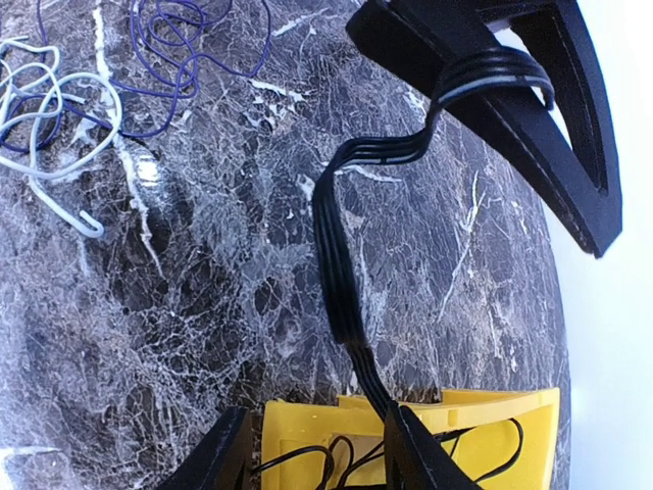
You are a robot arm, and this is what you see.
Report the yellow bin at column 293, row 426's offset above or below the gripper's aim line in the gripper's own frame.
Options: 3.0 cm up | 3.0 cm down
3.0 cm down
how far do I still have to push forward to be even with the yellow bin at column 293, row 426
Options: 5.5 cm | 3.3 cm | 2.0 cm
2.0 cm
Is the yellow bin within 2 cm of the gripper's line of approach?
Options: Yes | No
No
